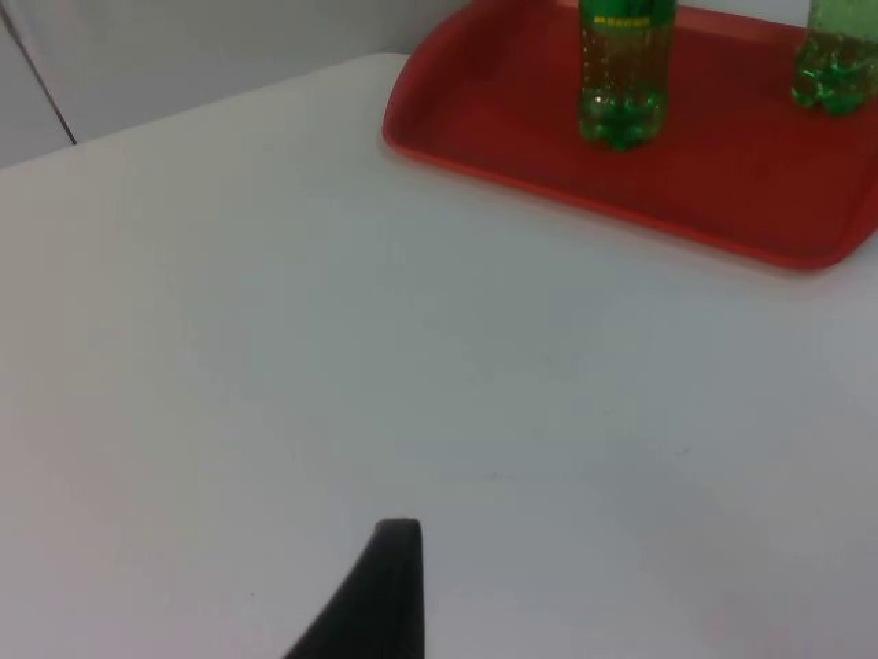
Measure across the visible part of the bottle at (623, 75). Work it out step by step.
True span ~ 5.8 cm
Edges: (582, 75), (667, 75)
Span in pixels = 667 - 582 = 85 px
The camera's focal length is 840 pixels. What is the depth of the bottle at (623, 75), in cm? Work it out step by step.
Depth = focal length * true span / span in pixels = 840 * 5.8 / 85 = 57.3 cm
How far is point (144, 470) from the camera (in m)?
0.486
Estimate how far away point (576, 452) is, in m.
0.462
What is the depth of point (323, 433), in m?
0.488
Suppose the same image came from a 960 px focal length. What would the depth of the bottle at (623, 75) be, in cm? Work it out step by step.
Depth = focal length * true span / span in pixels = 960 * 5.8 / 85 = 65.5 cm
